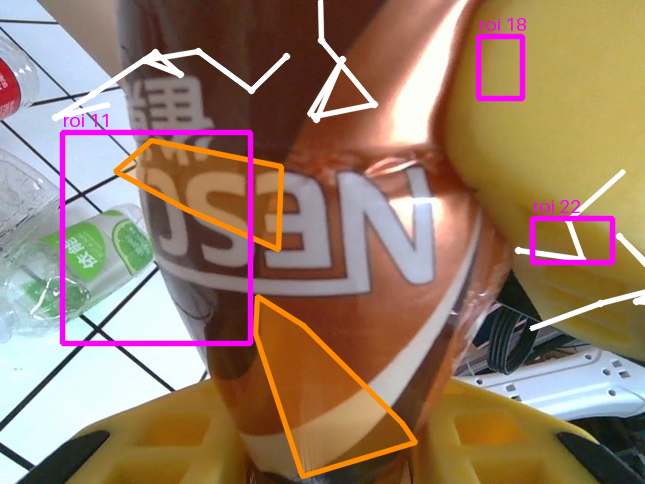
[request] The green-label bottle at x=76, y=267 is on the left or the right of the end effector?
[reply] left
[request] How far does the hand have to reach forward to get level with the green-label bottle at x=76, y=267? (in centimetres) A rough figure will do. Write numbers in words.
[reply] seventeen centimetres
